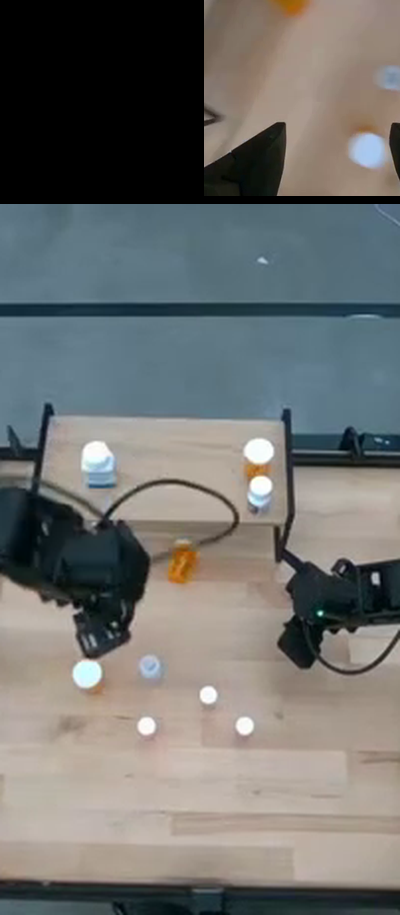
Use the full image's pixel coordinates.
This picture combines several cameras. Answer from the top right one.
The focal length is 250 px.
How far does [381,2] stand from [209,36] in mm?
279

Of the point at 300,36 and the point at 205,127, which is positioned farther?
the point at 205,127

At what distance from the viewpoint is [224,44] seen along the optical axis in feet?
1.328

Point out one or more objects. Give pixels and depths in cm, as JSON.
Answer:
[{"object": "wide-capped bottle", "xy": [367, 149], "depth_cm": 30.9}]

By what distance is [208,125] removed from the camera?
0.403m

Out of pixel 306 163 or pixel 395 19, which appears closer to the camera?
pixel 395 19

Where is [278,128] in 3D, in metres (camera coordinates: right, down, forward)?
(-0.009, 0.012, 0.101)

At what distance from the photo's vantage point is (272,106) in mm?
398

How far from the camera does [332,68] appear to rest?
14.92 inches

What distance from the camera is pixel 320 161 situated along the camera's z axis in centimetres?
39.2

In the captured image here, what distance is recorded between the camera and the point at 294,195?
1.321ft

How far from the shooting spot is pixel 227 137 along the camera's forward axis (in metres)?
0.416

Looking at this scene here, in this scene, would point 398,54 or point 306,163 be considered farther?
point 306,163

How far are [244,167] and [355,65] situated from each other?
32.8 centimetres

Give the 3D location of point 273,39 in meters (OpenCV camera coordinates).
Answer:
(-0.045, -0.093, 0.391)

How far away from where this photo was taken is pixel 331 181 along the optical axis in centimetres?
39.1

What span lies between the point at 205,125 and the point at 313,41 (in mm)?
216

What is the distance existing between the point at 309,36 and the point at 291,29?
3.0 centimetres
